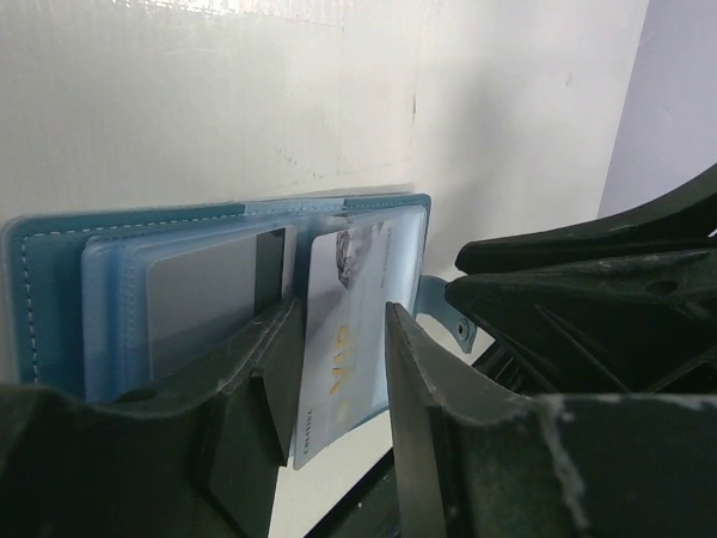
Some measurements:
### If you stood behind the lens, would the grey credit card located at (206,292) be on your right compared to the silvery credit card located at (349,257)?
no

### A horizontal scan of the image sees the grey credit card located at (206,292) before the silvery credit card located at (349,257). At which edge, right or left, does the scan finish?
right

